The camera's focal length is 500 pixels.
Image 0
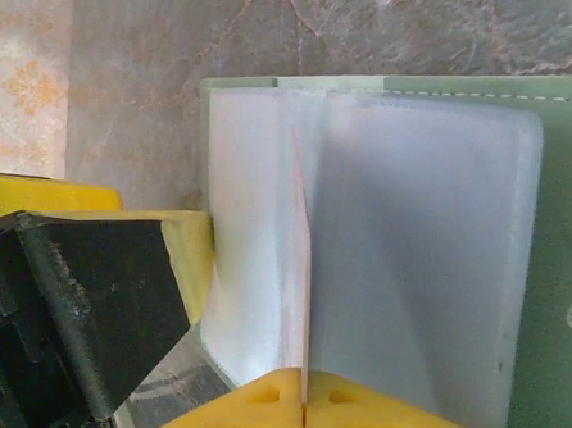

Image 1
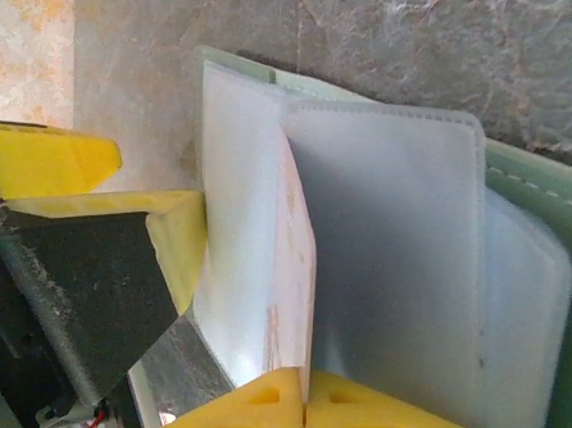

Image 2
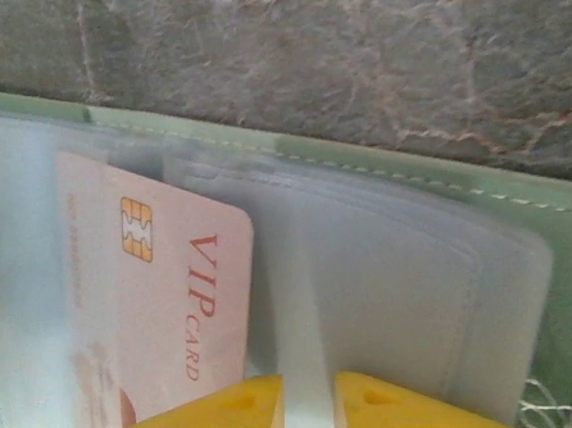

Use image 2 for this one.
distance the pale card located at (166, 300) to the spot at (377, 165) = 5.3 cm
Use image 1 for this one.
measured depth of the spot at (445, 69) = 8.2 cm
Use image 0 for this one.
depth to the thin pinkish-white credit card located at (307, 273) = 12.6 cm
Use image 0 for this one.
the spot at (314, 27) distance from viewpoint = 13.4 cm
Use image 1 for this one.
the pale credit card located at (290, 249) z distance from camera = 11.3 cm
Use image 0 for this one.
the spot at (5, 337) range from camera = 13.0 cm
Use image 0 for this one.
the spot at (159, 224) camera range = 14.9 cm
